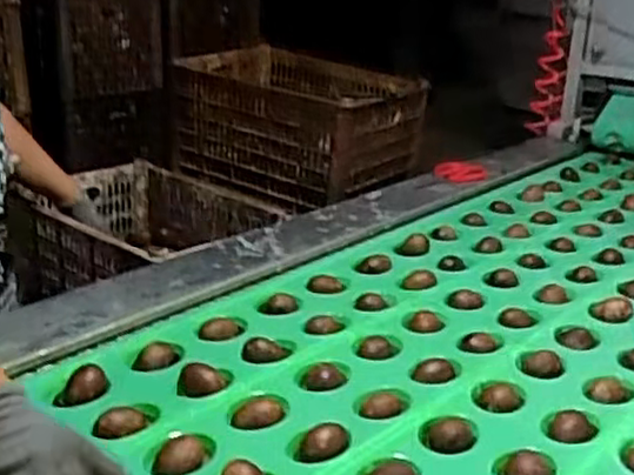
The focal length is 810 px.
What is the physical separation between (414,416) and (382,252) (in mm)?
445

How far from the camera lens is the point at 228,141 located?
1592 mm

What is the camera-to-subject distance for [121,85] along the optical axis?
1885mm

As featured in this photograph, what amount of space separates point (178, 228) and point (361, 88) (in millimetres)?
459

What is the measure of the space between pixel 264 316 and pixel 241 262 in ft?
0.44

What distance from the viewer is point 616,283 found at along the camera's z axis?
1.15 metres

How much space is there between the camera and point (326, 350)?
3.058 feet

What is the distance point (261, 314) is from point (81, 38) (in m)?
1.03

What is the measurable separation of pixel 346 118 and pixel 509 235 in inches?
14.00

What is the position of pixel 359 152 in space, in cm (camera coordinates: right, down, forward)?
(7.9, -16.0, 152.6)

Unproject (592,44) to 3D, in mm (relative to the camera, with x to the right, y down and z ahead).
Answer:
(644, -453, 1897)

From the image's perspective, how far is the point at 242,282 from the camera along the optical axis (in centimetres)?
108.7

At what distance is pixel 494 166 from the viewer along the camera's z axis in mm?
1651

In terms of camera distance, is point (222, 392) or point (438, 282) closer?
point (222, 392)

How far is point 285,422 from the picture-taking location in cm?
79.1

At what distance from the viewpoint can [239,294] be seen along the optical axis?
41.73 inches

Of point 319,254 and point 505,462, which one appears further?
point 319,254

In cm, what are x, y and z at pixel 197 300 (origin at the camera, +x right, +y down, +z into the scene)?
(-15.0, 7.8, 101.7)

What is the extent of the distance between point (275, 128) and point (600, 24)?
87.0 cm

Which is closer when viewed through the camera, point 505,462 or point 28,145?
point 505,462

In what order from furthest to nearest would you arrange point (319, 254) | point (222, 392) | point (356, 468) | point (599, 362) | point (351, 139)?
point (351, 139) > point (319, 254) > point (599, 362) > point (222, 392) > point (356, 468)

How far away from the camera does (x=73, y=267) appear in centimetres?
130.1

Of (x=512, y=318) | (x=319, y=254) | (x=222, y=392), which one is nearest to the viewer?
(x=222, y=392)
